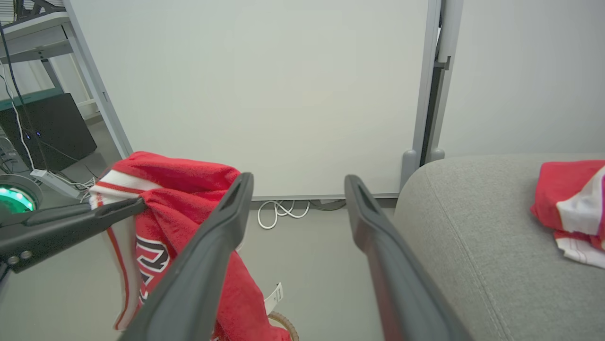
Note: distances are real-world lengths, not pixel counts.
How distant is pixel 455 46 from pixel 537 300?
1.907 feet

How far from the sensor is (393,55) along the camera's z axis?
1.915 feet

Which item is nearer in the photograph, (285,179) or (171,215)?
(171,215)

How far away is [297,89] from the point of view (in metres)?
0.654

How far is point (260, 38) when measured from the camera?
1.969ft

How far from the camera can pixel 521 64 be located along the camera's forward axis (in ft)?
1.803

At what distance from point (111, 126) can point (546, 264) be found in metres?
1.091

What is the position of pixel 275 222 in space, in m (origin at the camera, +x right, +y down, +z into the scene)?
(-0.091, 0.192, 0.839)

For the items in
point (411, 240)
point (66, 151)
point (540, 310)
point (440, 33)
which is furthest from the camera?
point (66, 151)

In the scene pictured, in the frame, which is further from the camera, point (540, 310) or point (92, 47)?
point (92, 47)

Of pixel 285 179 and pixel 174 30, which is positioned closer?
pixel 174 30

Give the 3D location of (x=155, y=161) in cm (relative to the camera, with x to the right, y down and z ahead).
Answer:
(-10.1, -0.5, 16.0)

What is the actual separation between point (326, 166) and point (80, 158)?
2055 mm

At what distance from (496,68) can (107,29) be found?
1.065 meters

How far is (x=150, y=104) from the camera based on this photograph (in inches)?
28.72

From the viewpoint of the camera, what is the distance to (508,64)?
55.5 centimetres

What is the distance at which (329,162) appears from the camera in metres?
0.757

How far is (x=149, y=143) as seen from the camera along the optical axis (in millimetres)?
803

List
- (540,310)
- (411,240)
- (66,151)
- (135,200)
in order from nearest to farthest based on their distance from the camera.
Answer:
(135,200) → (540,310) → (411,240) → (66,151)

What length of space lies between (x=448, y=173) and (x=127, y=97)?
0.910 metres

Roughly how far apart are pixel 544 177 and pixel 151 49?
35.06 inches

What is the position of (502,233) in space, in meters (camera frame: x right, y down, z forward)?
(0.235, 0.074, 0.258)

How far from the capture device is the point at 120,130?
2.593ft
